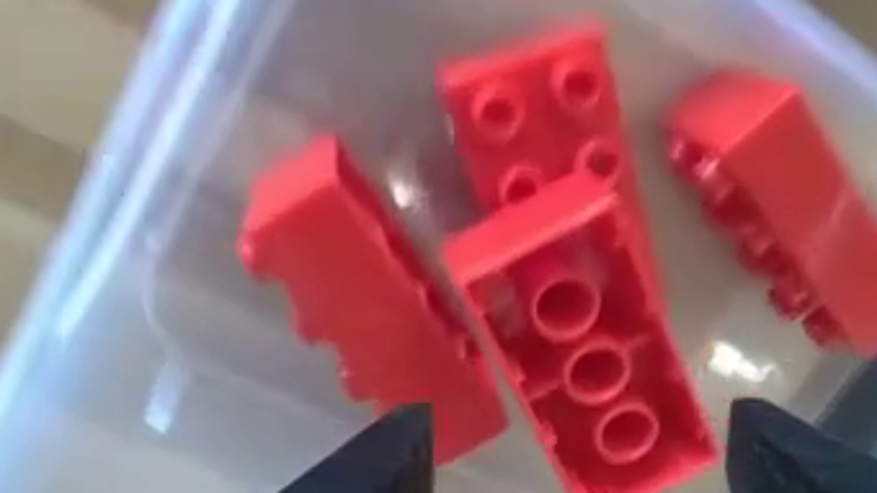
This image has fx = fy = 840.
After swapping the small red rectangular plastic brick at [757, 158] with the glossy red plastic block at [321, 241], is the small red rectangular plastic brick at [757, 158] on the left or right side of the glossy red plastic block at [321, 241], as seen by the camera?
left

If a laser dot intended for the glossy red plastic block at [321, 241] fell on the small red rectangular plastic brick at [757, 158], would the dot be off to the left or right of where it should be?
right

